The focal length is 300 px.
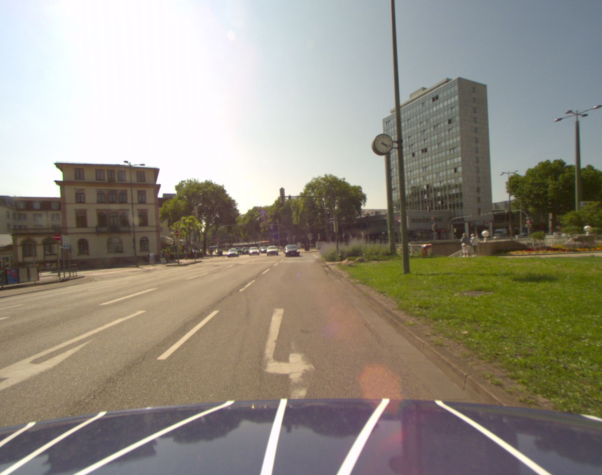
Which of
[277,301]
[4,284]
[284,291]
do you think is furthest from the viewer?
[4,284]

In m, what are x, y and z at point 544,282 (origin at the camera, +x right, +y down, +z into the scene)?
(5.57, 1.06, 7.24)

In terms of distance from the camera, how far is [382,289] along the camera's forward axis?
29.3 ft

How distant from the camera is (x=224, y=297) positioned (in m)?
9.31

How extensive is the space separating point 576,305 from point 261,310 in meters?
6.19

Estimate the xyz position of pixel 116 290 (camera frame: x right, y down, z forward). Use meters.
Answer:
(-8.04, 2.29, 12.54)

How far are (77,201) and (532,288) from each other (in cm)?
5519

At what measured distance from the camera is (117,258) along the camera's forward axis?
4669 centimetres

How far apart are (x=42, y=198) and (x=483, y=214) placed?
360 feet

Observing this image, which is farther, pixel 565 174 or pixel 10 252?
pixel 565 174

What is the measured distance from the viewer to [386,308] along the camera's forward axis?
685 cm

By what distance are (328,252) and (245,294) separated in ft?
43.3

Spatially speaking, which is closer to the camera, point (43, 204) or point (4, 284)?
point (4, 284)

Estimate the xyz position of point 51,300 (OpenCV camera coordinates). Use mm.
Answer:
(-9385, 2365, 10730)

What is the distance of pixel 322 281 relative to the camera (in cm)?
1295

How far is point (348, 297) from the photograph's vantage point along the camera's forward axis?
924 cm

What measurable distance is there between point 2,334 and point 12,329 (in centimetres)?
46

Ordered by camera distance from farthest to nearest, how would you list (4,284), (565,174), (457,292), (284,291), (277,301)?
(565,174), (4,284), (284,291), (277,301), (457,292)

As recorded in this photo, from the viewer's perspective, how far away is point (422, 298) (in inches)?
297

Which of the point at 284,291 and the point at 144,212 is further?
the point at 144,212

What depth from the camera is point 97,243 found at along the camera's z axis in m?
45.6

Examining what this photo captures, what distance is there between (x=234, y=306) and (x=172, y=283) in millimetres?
7088

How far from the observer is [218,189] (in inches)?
2882
